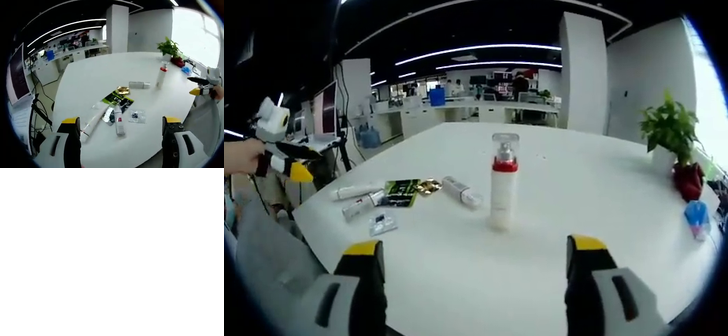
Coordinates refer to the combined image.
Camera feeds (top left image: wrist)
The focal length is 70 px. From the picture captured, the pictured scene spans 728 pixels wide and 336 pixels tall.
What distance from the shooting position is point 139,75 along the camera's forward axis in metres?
0.523

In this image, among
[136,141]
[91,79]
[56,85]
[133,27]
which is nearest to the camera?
[136,141]

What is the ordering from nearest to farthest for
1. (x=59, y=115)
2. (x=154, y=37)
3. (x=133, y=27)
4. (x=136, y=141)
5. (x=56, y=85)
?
(x=136, y=141) → (x=59, y=115) → (x=56, y=85) → (x=154, y=37) → (x=133, y=27)

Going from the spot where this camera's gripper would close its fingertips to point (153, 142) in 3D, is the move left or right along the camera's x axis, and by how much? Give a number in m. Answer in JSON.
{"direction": "right", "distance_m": 0.117}

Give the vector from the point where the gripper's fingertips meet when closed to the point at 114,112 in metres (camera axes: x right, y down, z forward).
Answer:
(-0.014, 0.042, 0.130)

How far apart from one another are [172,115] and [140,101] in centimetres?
17.2

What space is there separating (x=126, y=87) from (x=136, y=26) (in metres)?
3.365

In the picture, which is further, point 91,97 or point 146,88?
point 146,88

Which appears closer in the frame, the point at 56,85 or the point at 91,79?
the point at 91,79

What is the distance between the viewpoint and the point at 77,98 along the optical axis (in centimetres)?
33.6

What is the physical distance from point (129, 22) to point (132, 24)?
216mm

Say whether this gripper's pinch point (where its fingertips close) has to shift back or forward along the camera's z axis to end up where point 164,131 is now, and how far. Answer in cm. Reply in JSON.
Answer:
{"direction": "back", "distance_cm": 5.8}

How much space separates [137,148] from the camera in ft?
0.545

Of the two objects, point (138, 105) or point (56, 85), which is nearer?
point (138, 105)

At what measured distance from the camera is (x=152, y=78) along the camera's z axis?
19.54 inches

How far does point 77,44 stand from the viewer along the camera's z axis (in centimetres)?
340.8

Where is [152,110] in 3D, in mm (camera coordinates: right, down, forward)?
(141, 105, 285)

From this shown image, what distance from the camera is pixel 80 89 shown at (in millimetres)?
394

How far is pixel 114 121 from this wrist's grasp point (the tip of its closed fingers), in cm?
14.7

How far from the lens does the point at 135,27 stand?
244.2 centimetres

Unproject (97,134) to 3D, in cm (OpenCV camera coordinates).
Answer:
(-7.5, 16.4, 20.8)

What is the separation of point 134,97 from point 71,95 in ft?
1.123

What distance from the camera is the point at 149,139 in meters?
0.187

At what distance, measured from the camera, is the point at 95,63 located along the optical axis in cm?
73.5

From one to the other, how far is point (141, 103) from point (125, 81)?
0.191 metres

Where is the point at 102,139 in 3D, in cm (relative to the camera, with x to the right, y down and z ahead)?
(-5.6, 17.5, 19.4)

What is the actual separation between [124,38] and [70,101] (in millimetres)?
2947
